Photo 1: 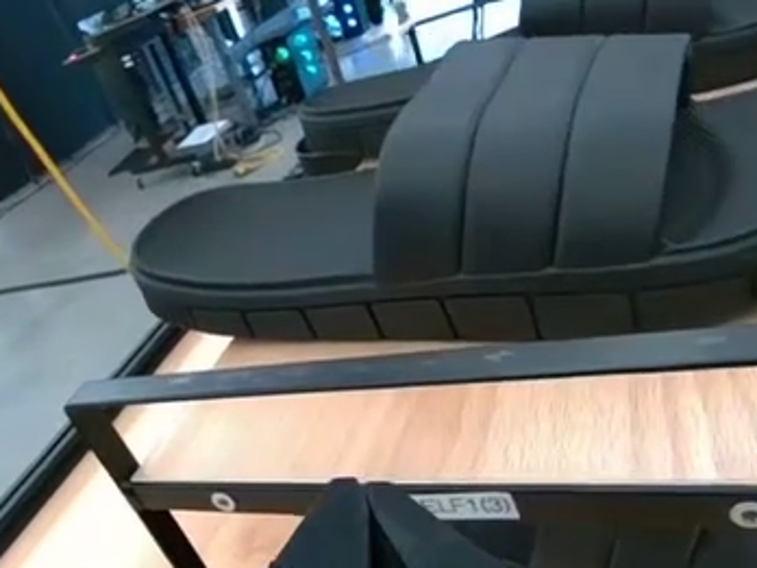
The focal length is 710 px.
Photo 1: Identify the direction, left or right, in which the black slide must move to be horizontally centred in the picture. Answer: left
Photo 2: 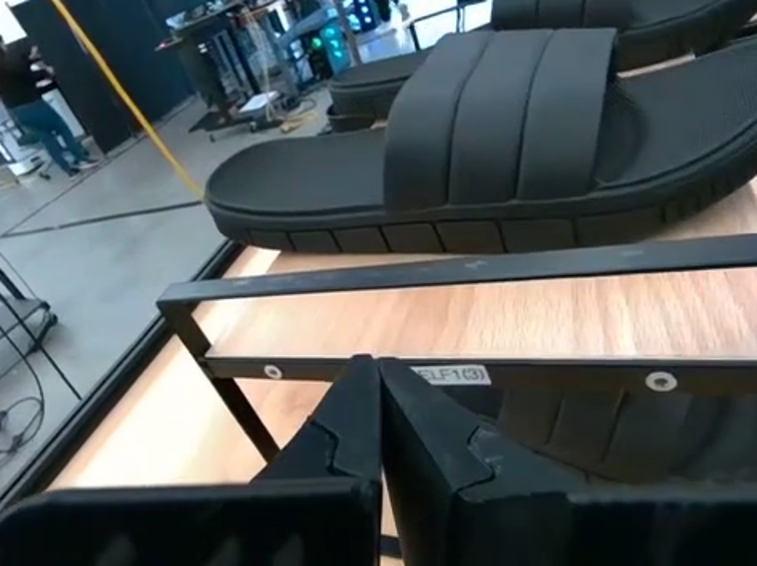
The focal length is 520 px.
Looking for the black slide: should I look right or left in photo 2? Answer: right
